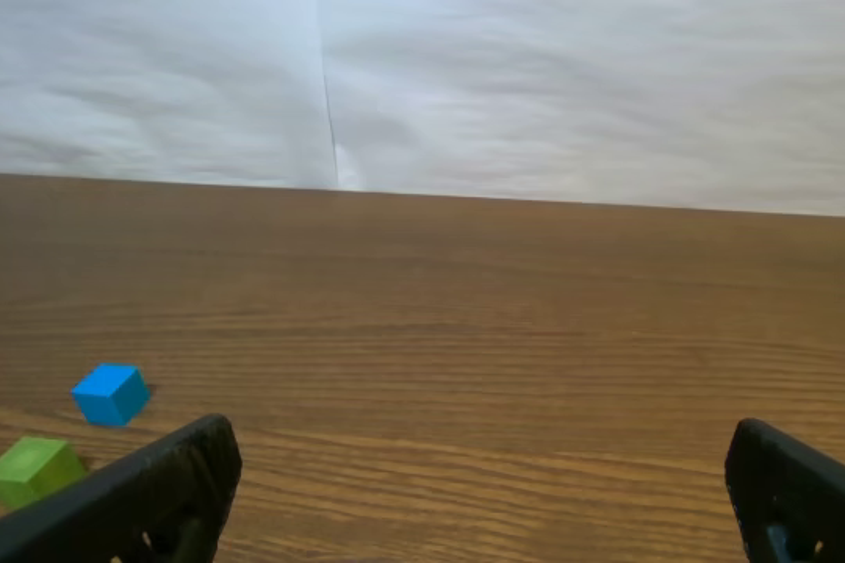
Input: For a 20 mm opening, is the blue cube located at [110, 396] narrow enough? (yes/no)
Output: No.
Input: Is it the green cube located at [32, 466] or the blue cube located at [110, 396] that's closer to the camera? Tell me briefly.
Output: I'd say the green cube.
